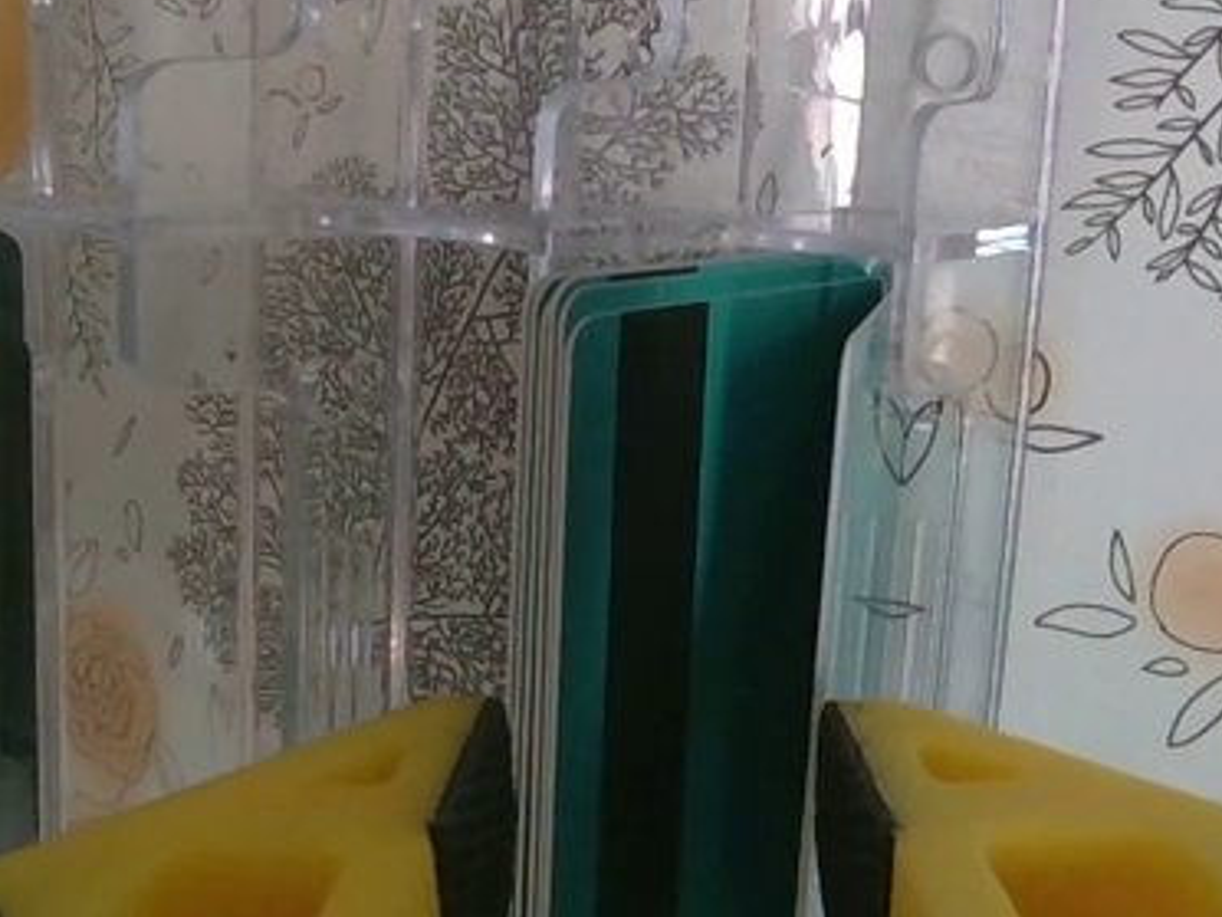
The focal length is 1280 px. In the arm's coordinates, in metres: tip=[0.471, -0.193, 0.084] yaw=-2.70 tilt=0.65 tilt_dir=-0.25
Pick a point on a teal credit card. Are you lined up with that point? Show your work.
Teal credit card: pixel (698, 373)
Where the gripper would land if lowered vertically: (938, 559)
Offset right in the image ~ -0.009 m
Offset up in the image ~ 0.025 m
Image right, in the arm's axes = (cos(yaw), sin(yaw)) = (cos(-2.70), sin(-2.70)) = (-0.904, -0.427)
Image up, in the arm's axes = (-sin(yaw), cos(yaw)) = (0.427, -0.904)
Move = offset right * image right + offset up * image up = -0.009 * (-0.904, -0.427) + 0.025 * (0.427, -0.904) = (0.019, -0.019) m
New position = tip + move = (0.471, -0.193) + (0.019, -0.019) = (0.490, -0.212) m
Length of the move = sqrt(0.019**2 + (-0.019)**2) = 0.027 m
Lined up (within 0.02 m)? 0.027 >= 0.02, so no
